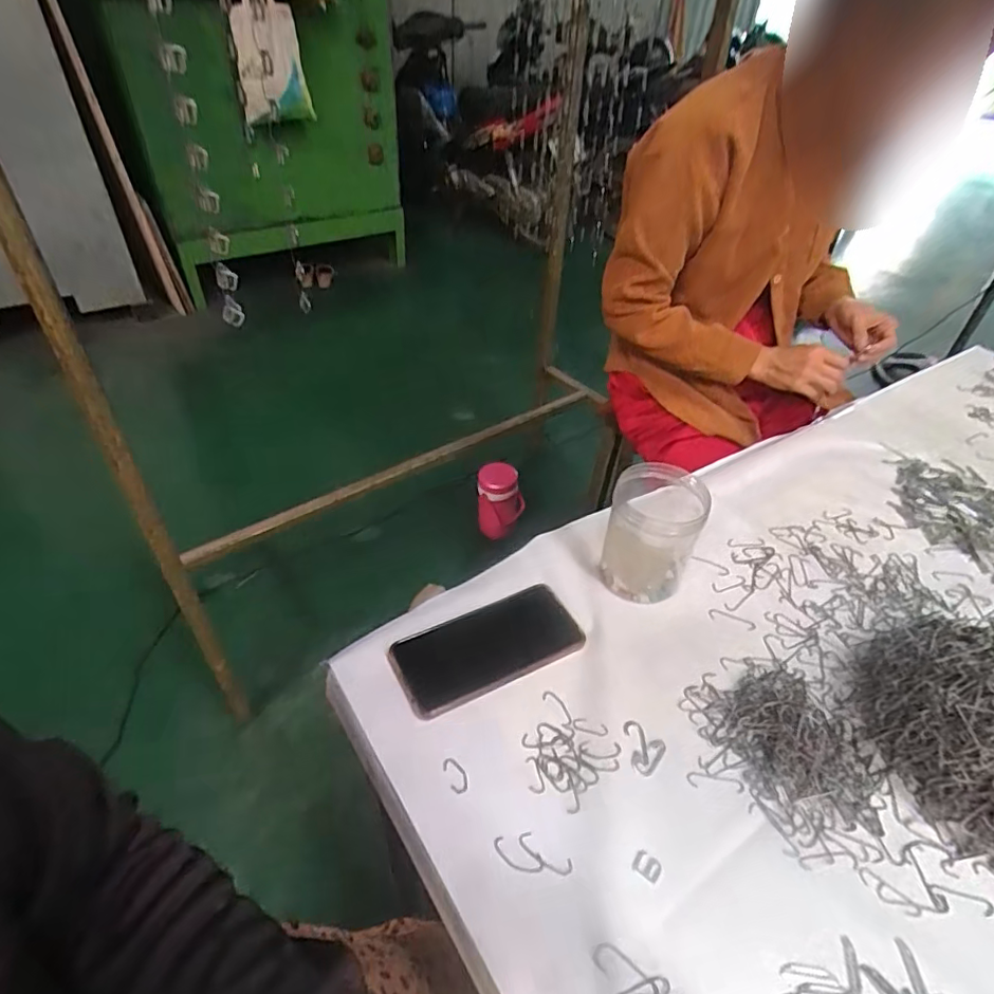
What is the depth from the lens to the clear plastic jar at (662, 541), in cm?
60.8
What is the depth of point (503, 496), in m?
1.648
